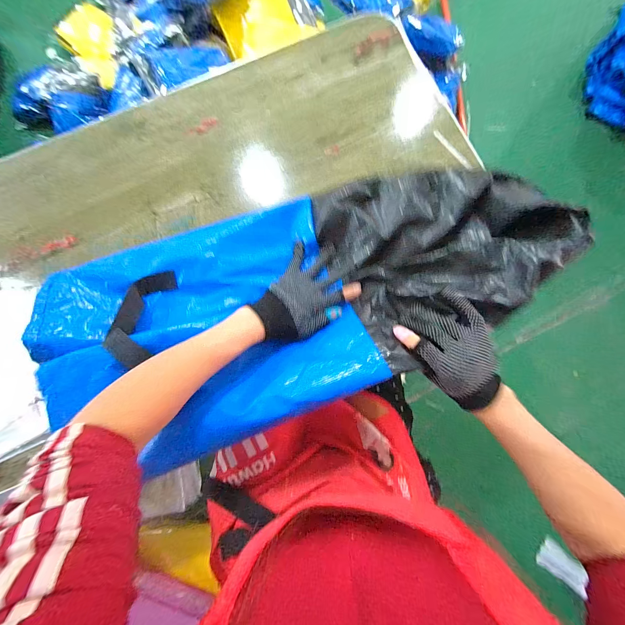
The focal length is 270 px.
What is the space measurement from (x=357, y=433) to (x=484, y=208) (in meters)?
0.392

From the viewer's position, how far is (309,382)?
1.154ft

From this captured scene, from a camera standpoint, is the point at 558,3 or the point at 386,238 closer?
the point at 386,238

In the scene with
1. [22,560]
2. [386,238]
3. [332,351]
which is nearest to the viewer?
[22,560]

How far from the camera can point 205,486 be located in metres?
0.473

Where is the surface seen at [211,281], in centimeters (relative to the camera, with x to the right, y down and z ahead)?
(-16.2, -5.0, 43.3)

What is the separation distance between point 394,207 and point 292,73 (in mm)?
358

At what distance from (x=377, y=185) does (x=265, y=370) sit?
326 mm

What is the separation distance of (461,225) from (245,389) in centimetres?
37.4

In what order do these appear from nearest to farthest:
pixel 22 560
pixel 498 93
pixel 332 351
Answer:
1. pixel 22 560
2. pixel 332 351
3. pixel 498 93

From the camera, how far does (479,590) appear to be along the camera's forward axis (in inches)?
7.48

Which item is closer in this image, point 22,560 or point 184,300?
point 22,560

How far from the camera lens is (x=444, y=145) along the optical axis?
0.467 metres

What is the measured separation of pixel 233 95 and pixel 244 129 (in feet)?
0.270

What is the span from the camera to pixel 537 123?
0.964 meters

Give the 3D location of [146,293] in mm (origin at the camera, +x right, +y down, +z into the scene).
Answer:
(-257, -30, 416)

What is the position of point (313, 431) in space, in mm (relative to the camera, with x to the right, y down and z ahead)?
(1, 212, 480)

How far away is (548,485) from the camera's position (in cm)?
29.9

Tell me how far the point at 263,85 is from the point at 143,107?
0.249m

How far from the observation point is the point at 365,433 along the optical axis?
17.89 inches

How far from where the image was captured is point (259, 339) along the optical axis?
36.7cm

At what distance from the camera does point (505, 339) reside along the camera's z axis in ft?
2.768

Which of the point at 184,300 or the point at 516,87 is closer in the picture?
the point at 184,300
